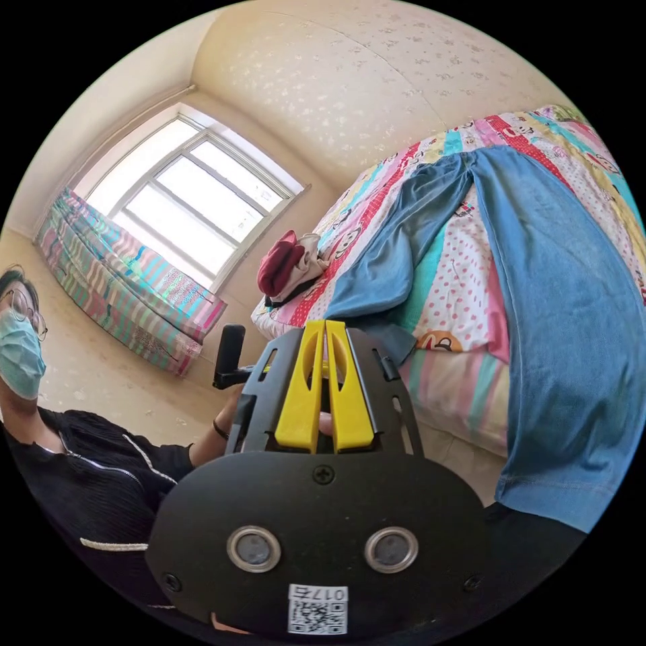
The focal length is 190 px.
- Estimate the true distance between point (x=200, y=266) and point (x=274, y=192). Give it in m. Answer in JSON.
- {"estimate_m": 1.27}
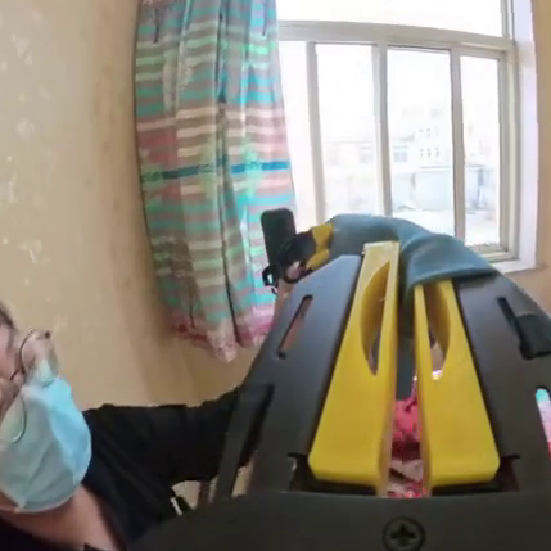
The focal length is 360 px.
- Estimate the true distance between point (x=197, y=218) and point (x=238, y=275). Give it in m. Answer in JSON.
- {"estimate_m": 0.33}
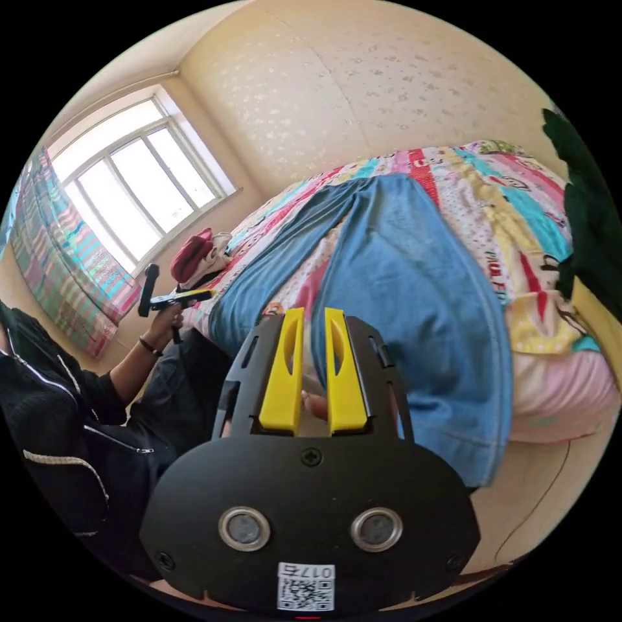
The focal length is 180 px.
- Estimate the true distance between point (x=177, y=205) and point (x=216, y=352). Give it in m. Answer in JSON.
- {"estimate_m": 2.07}
